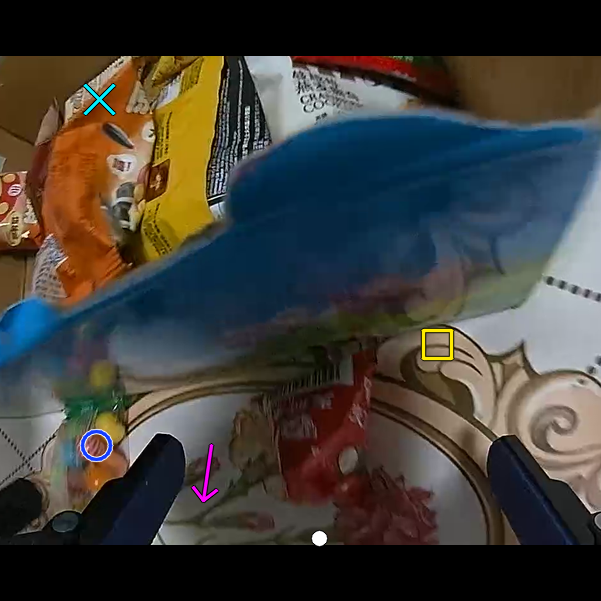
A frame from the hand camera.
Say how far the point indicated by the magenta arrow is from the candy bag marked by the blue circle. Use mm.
roughly 72 mm
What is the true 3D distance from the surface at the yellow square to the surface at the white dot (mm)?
roughly 92 mm
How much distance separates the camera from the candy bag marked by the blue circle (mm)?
roughly 187 mm
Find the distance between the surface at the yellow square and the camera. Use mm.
roughly 145 mm
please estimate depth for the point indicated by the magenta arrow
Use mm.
roughly 165 mm
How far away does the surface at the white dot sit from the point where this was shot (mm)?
roughly 140 mm
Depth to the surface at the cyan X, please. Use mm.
roughly 136 mm
